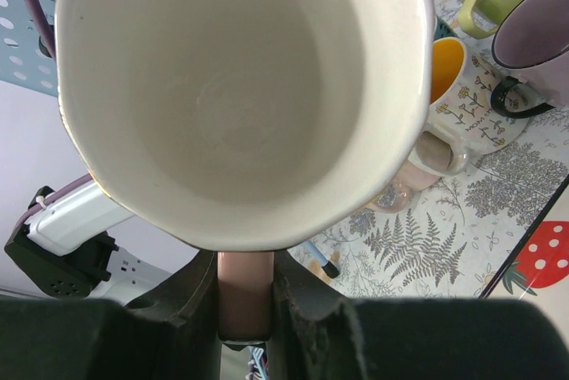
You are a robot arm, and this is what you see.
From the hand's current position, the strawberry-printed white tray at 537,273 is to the right.
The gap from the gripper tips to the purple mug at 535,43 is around 35.5 cm.
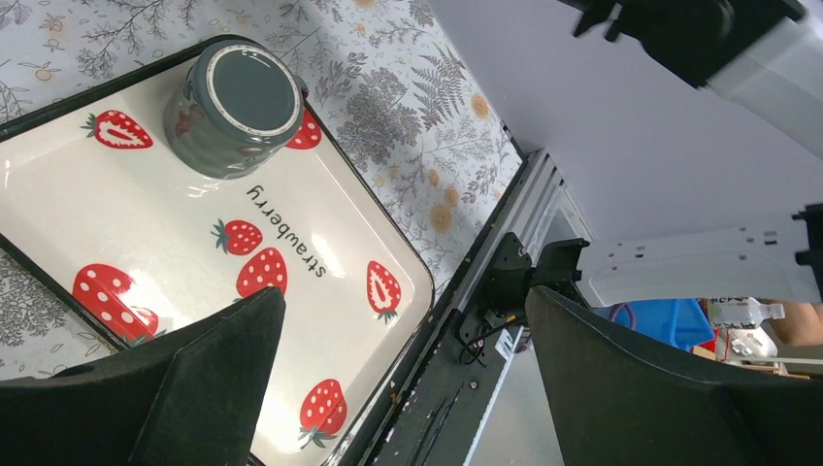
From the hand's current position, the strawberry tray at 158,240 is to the left.
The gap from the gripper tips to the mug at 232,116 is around 22.1 cm.
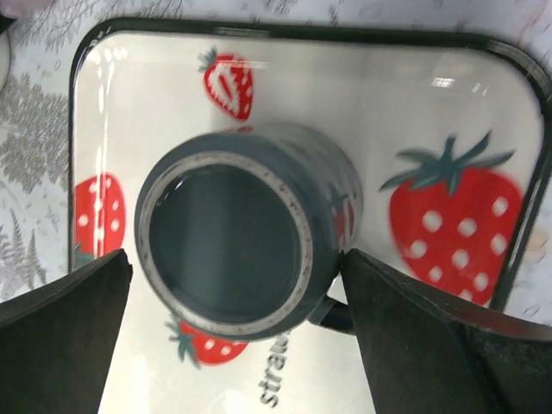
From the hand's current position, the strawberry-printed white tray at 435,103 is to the right.
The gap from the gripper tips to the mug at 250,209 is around 2.7 cm.
